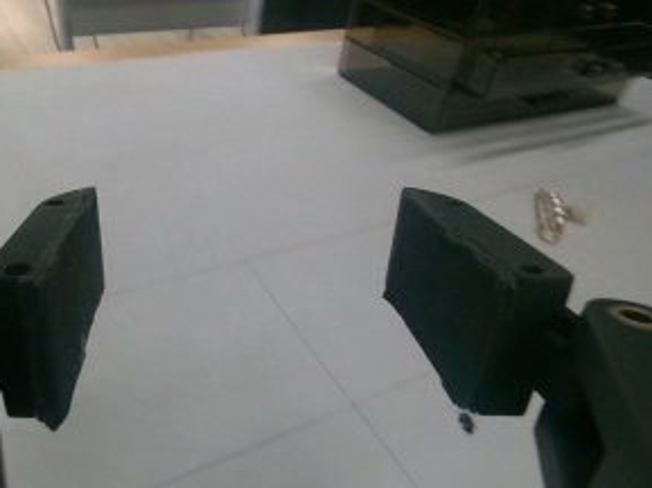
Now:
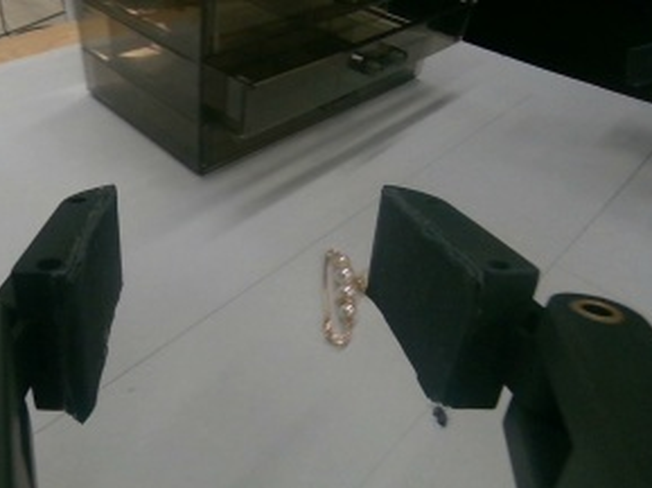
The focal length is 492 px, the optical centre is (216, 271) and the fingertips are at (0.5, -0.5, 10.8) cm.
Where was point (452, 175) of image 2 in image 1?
[650, 169]
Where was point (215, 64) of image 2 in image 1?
[474, 45]
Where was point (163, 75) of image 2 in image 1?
[422, 54]
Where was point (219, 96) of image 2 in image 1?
[466, 72]
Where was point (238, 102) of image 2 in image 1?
[486, 73]
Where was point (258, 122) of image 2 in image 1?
[500, 90]
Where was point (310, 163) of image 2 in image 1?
[520, 141]
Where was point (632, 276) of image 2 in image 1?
out of view
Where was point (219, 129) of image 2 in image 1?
[462, 95]
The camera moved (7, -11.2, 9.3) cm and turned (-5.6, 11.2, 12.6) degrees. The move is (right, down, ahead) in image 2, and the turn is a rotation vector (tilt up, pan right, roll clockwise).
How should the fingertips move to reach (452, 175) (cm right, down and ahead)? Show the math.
Same point in image 1: (650, 169)
Lens distortion: small
Without the rotation = (650, 169) rotated by (5.6, -11.2, -12.6) degrees = (481, 61)
Shift in y = 61 - 175 = -114 px
Pixels from centre = 61 - 271 = -210 px
Depth = (focal length × move down - pixels from centre × move ahead) / shift = (492 × (-11.2) - (-210) × 9.3) / (-114) = (-5510.4 - (-1953)) / (-114) = -3557.4 / (-114) = 31.2 cm
Right of the camera ≈ 15.1 cm
Down from the camera ≈ -6.2 cm
Offset = (right, down, depth) - fingertips = (15.1, -6.2, 31.2) - (0.5, -0.5, 10.8) = (14.6, -5.7, 20.4) cm
Between the fingers? no
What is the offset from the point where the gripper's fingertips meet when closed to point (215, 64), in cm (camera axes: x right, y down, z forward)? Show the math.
Same point in image 1: (474, 45)
Lens distortion: small
Without the rotation = (474, 45) rotated by (5.6, -11.2, -12.6) degrees = (315, -38)
Shift in y = -38 - 64 = -102 px
Pixels from centre = -38 - 271 = -309 px
Depth = (focal length × move down - pixels from centre × move ahead) / shift = (492 × (-11.2) - (-309) × 9.3) / (-102) = (-5510.4 - (-2873.7)) / (-102) = -2636.7 / (-102) = 25.8 cm
Right of the camera = (x - centre x) × depth / focal length = (215 - 216) × 25.8 / 492 = -0.1 cm
Down from the camera = (y - centre y) × depth / focal length = (64 - 271) × 25.8 / 492 = -10.9 cm
Offset = (right, down, depth) - fingertips = (-0.1, -10.9, 25.8) - (0.5, -0.5, 10.8) = (-0.6, -10.4, 15.0) cm
Between the fingers? no
